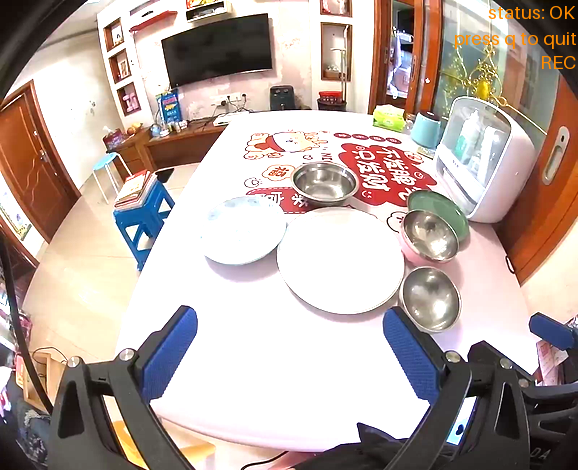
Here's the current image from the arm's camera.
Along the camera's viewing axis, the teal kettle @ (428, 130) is 64.1cm out.
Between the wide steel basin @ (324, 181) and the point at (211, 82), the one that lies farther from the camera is the point at (211, 82).
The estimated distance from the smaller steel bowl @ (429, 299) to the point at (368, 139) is 62.7cm.
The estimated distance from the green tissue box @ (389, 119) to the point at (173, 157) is 214.3cm.
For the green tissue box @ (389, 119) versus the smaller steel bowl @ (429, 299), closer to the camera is the smaller steel bowl.
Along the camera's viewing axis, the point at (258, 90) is 181.8cm out.
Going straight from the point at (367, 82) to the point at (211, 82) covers 154.1cm.
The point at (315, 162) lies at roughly 51.0cm from the camera.
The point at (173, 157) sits 204.2cm from the camera.
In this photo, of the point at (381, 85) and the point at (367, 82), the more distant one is the point at (367, 82).
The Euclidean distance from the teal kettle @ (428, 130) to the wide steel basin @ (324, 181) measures 54.4cm.
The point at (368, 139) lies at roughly 70.7cm from the camera.
